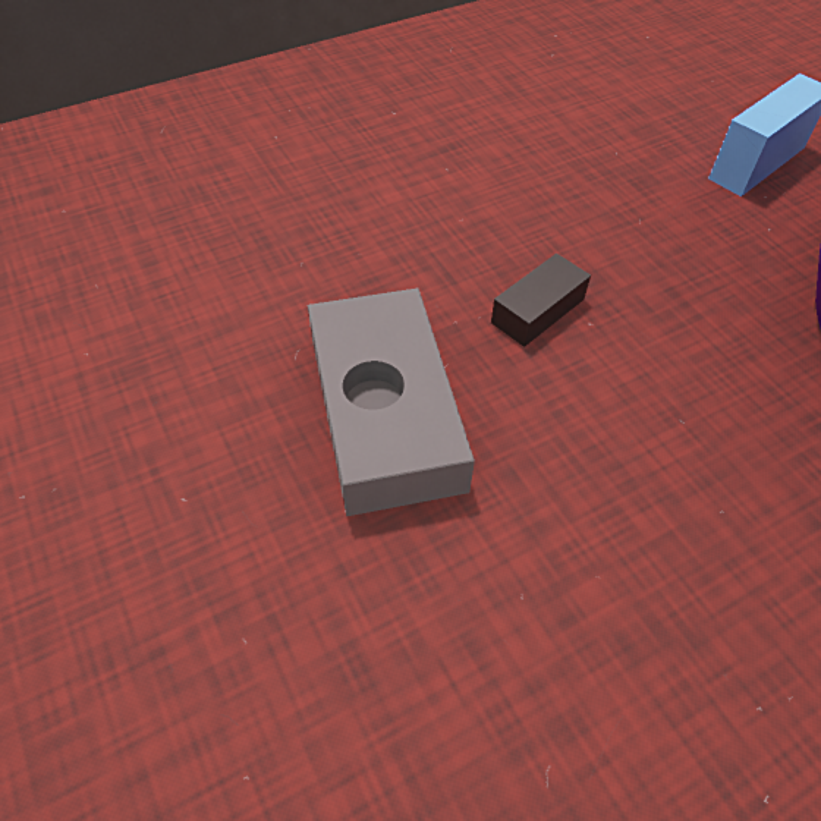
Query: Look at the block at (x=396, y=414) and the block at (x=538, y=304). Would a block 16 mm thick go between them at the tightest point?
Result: Yep
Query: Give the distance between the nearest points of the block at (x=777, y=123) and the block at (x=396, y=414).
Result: About 197 mm
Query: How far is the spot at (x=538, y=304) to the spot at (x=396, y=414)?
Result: About 92 mm
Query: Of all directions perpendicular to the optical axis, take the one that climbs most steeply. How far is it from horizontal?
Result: About 36 degrees
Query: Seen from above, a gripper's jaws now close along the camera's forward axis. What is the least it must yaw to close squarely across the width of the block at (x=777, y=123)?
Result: About 43 degrees
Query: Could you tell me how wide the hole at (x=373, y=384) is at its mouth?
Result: About 25 mm
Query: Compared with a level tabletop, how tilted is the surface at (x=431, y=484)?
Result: About 90 degrees
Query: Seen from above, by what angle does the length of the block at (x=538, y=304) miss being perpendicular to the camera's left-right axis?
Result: About 45 degrees
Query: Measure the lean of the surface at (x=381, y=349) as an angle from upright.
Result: About 90 degrees
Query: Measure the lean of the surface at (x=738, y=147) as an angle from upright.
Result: About 0 degrees
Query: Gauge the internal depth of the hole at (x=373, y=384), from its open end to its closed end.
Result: About 13 mm
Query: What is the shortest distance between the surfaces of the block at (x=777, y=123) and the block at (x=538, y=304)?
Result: About 124 mm
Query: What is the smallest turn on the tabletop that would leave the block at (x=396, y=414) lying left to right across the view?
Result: About 77 degrees
